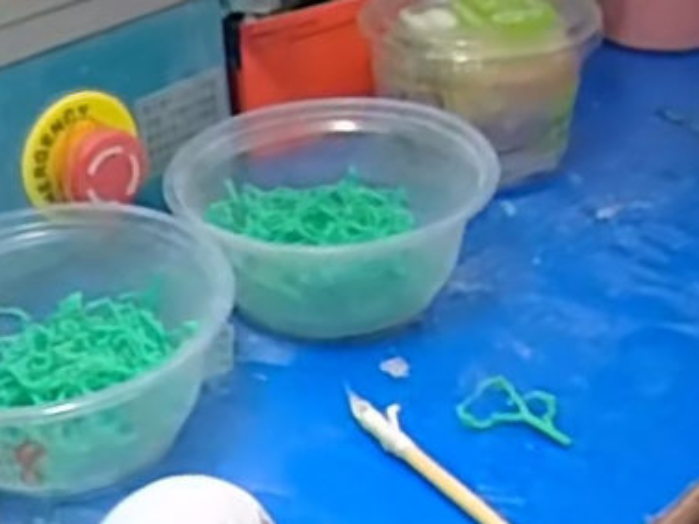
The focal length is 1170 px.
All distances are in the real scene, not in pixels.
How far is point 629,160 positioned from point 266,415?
0.264 m

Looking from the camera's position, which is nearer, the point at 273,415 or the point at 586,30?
the point at 273,415

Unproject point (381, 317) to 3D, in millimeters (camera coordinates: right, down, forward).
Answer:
(12, 23, 474)

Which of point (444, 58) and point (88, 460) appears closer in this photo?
point (88, 460)

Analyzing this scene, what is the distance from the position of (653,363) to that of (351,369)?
118mm

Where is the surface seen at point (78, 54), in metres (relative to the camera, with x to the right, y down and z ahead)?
(-0.114, -0.087, 0.488)

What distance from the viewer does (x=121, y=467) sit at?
15.92 inches

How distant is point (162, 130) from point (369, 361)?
0.489ft

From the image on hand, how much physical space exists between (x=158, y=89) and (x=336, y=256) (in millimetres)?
129

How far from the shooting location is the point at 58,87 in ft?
1.591

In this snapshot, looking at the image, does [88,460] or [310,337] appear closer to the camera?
[88,460]

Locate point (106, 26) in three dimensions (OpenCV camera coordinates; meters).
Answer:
(-0.103, -0.099, 0.492)

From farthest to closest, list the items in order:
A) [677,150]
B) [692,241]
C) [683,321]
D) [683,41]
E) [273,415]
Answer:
[683,41] > [677,150] > [692,241] > [683,321] > [273,415]

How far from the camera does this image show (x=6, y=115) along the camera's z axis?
1.546 feet

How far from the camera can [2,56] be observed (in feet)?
1.513

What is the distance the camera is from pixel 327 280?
0.461 meters

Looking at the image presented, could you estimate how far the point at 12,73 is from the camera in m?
0.468

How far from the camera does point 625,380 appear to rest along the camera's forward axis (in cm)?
45.7

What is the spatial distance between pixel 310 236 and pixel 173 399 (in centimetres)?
9.8

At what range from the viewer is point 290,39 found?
59.9cm

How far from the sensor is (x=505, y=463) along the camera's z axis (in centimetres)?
41.9

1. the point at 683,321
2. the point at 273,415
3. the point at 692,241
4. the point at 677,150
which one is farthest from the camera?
the point at 677,150

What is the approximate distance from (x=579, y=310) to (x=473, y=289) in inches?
1.81
